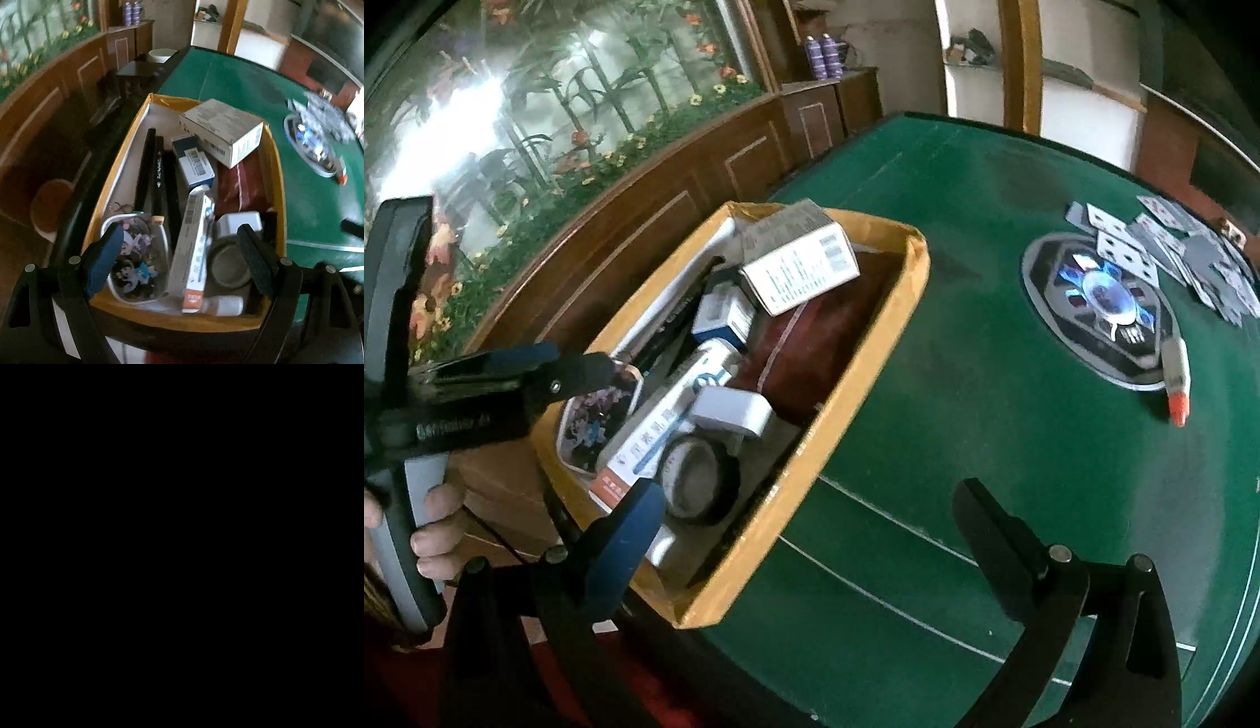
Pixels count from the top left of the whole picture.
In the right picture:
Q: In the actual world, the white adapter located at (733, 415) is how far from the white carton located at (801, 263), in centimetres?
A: 10 cm
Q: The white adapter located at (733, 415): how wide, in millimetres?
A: 26 mm
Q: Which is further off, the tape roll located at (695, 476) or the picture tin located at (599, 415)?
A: the picture tin
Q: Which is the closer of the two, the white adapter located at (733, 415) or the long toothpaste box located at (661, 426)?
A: the white adapter
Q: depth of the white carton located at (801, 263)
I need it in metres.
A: 0.22 m
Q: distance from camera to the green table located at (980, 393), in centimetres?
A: 22 cm
